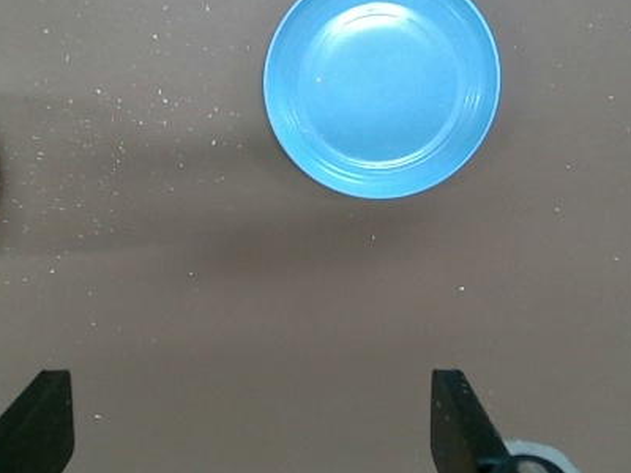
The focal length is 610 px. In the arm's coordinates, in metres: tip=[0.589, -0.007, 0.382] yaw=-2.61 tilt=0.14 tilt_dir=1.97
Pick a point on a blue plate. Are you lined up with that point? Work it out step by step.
Blue plate: at (384, 68)
Where the gripper would land: (288, 126)
Error right in the image ~ 0.083 m
Error up in the image ~ 0.046 m
Image right, in the arm's axes = (cos(yaw), sin(yaw)) = (cos(-2.61), sin(-2.61)) = (-0.862, -0.507)
Image up, in the arm's axes = (-sin(yaw), cos(yaw)) = (0.507, -0.862)
Move = error right * image right + error up * image up = 0.083 * (-0.862, -0.507) + 0.046 * (0.507, -0.862) = (-0.048, -0.082) m
New position = tip + move = (0.589, -0.007) + (-0.048, -0.082) = (0.541, -0.089) m
Distance to move = sqrt((-0.048)**2 + (-0.082)**2) = 0.095 m
Lined up (within 0.02 m)? 0.095 >= 0.02, so no
